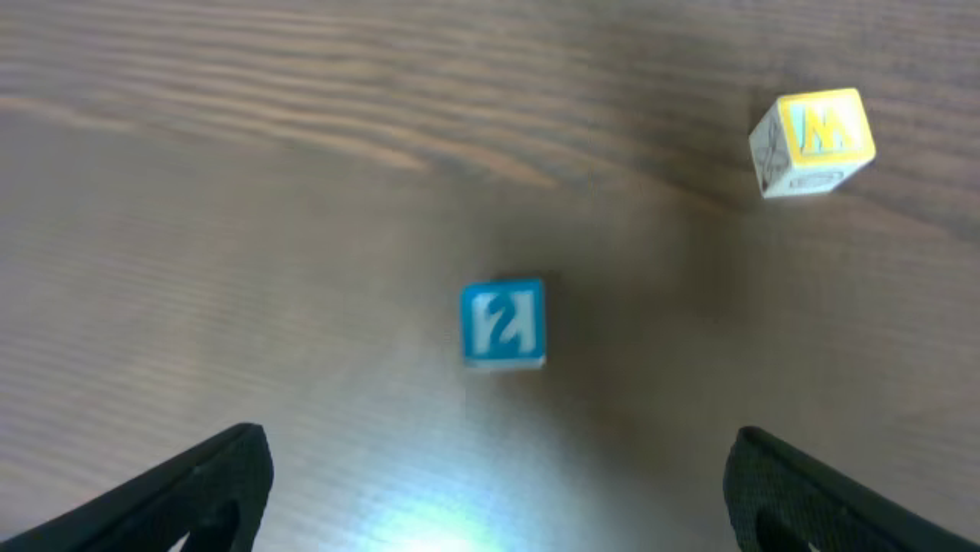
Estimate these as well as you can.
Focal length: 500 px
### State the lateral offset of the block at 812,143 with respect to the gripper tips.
Looks like 12.0 centimetres right.

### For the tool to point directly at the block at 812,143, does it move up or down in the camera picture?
Needs to go up.

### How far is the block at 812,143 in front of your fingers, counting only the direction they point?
Approximately 11.8 centimetres.

